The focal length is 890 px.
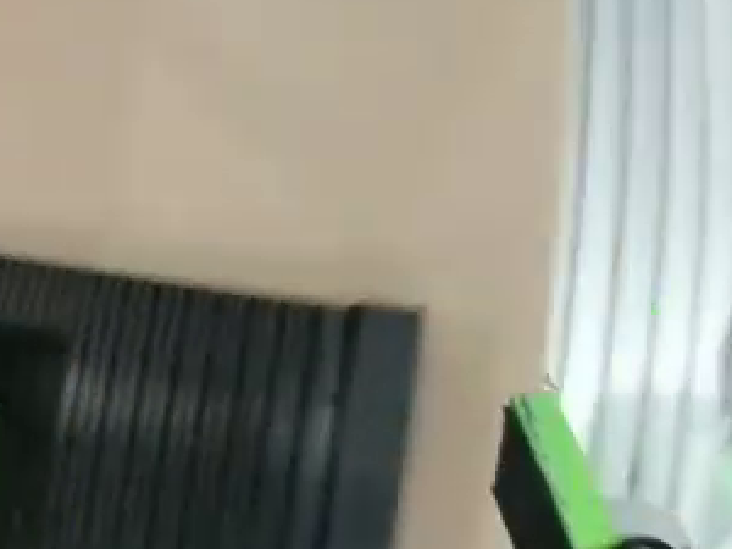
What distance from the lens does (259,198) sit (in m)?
0.458

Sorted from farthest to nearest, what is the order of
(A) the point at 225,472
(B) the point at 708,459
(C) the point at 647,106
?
(C) the point at 647,106 → (B) the point at 708,459 → (A) the point at 225,472

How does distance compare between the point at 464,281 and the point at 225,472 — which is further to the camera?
the point at 464,281

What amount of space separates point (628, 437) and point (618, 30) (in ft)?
0.982

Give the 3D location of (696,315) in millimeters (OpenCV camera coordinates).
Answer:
(233, 33, 595)

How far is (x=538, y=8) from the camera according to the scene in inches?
18.65

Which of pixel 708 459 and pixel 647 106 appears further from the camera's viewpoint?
pixel 647 106

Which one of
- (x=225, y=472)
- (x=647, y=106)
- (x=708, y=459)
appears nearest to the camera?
(x=225, y=472)

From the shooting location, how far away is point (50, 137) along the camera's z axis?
1.534 ft

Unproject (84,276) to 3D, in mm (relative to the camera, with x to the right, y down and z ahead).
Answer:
(-141, 3, 430)

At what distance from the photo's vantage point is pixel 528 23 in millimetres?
472

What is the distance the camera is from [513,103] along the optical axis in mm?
464

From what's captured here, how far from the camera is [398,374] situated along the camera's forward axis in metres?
0.393

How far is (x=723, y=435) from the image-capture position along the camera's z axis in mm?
573

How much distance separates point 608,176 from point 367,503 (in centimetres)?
33.8

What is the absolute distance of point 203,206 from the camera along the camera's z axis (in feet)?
1.502

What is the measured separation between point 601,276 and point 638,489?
14.8 cm

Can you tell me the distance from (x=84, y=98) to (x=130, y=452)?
0.655 feet

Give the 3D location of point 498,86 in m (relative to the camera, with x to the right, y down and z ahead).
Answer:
(0.073, -0.100, 0.466)

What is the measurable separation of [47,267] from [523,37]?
28.4 cm

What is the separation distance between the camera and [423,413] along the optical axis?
0.434 meters

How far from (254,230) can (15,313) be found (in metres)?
0.132

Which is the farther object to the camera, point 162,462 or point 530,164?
point 530,164
